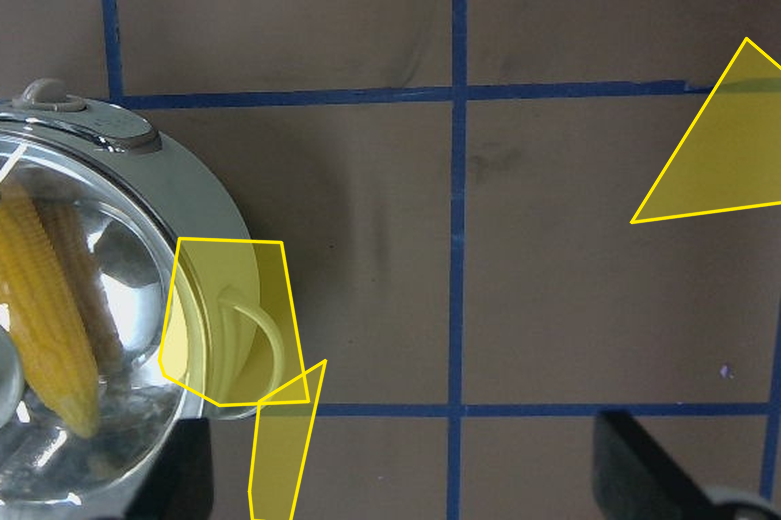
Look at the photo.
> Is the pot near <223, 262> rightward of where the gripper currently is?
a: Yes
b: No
b
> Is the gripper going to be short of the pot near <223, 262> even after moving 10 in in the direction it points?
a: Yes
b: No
b
